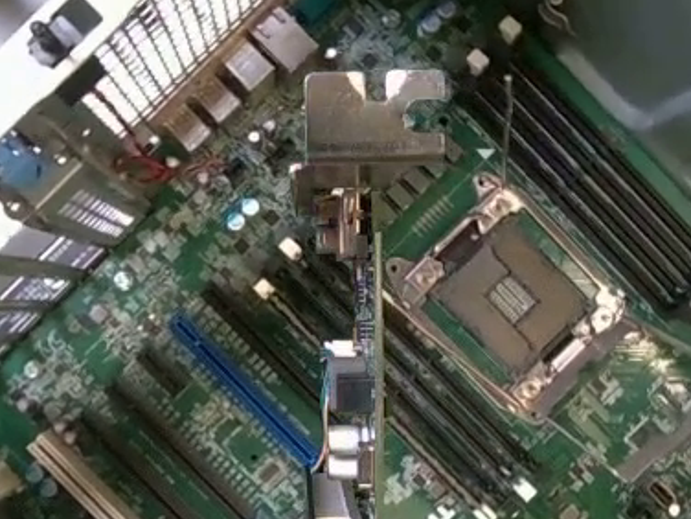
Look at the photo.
From the viewpoint of this shot, is pixel <419, 262> under 530 mm away? (yes/no) Answer: yes
Which of these is closer to the viewer: pixel <511, 512> or pixel <10, 293>? Answer: pixel <10, 293>
Distance of pixel <219, 400> from the lens? (Unit: millimetres) Roughly is fine. Answer: 323 mm
How far off is pixel <162, 488> from whoever took this picture? (Unit: millimetres) Roughly is fine. Answer: 312 mm
For the log: distance between pixel <10, 293> and pixel <219, 400>? (Unit: millimetres) Roughly is fine. Answer: 106 mm
Based on this photo, what's the distance between pixel <162, 488> and pixel <460, 267>? (Unit: millimetres) Roughly is fine. Answer: 167 mm
Pixel <460, 267> is how far from the camera? (Unit: millimetres) Roughly is fine. Answer: 331 mm
Quick one: depth of pixel <690, 466>? (Unit: millimetres) Roughly is fine. Answer: 336 mm
